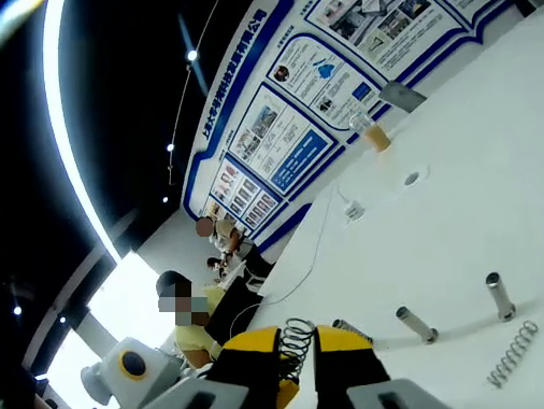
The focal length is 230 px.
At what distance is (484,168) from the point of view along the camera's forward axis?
217 mm

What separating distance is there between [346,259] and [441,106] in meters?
0.603

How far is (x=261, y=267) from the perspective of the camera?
8.287 ft

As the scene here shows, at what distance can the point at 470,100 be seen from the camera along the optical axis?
1.202ft

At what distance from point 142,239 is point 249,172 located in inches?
117.38

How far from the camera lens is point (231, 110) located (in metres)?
2.688

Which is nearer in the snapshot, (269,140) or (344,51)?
(344,51)

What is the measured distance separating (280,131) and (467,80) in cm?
221.2

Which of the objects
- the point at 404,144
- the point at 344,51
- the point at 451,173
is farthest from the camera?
the point at 344,51

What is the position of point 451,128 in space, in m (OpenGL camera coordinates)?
(0.410, 0.191, -0.386)

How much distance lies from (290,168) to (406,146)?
2.276 metres

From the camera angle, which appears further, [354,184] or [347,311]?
[354,184]

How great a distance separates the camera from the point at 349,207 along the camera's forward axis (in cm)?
52.5

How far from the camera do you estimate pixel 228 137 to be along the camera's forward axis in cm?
299.1

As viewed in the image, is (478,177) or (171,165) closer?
(478,177)

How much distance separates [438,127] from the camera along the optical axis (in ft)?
1.502

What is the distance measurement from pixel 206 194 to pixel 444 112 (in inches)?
157.68

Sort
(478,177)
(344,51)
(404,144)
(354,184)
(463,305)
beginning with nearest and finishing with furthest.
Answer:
(463,305)
(478,177)
(404,144)
(354,184)
(344,51)

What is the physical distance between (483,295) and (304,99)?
7.721ft

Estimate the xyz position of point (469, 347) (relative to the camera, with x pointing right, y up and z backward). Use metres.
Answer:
(0.157, -0.114, -0.101)

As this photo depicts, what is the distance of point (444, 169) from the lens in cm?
32.1

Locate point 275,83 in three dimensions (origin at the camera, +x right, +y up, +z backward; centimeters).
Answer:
(0.9, 130.1, -218.7)

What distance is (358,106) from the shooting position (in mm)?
1924
